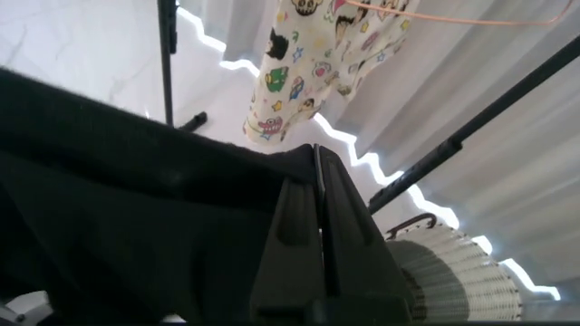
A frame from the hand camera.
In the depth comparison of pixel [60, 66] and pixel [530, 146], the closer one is pixel [530, 146].
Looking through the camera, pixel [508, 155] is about 104.6 cm away.
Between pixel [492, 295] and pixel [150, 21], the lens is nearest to pixel [492, 295].
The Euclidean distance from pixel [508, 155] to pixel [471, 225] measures 41.4 cm.
